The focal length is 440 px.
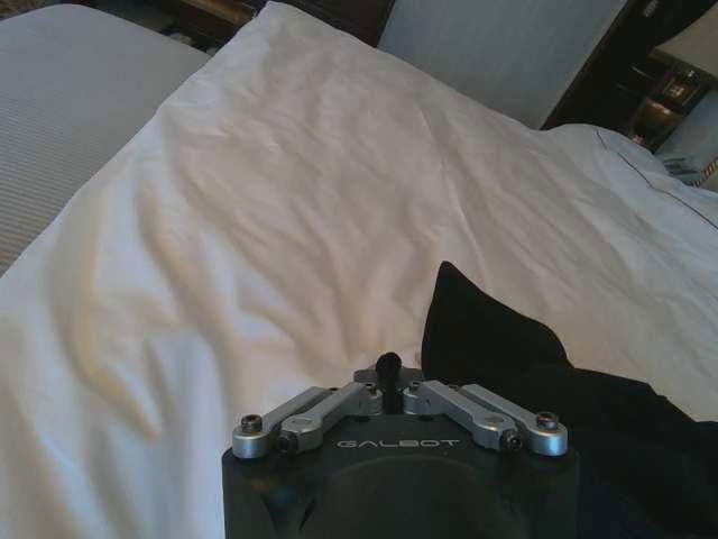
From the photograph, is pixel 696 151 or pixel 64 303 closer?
pixel 64 303

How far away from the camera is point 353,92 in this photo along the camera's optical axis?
861mm

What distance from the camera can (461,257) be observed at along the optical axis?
1.708 ft

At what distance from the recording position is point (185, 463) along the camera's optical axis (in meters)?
0.219

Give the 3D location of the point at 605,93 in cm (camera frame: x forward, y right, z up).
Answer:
(303.4, 170.2, 124.7)

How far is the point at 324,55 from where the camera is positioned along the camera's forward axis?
100.7 centimetres

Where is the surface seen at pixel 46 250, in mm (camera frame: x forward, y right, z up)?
(309, -220, 16)

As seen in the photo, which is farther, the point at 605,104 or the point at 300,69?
the point at 605,104

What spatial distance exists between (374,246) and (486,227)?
23.1 centimetres

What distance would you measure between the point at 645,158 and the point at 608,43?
2132 millimetres

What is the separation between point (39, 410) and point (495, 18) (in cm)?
345.3

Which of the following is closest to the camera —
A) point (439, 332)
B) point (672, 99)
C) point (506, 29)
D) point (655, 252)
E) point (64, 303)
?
point (64, 303)

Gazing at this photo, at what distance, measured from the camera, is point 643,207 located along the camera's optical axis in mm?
1087

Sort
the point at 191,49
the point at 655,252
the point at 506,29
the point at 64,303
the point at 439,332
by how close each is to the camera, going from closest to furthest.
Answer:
the point at 64,303
the point at 439,332
the point at 655,252
the point at 191,49
the point at 506,29

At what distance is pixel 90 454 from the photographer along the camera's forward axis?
0.200 meters

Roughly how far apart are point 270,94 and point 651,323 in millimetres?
664

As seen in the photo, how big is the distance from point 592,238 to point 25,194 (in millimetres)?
892

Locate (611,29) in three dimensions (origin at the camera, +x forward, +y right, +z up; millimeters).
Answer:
(2942, 1696, 1639)

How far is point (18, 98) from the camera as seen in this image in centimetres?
72.0

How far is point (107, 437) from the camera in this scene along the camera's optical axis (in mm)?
209

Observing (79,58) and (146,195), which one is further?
(79,58)

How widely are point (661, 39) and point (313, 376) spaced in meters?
3.487

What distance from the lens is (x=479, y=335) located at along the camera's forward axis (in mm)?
395
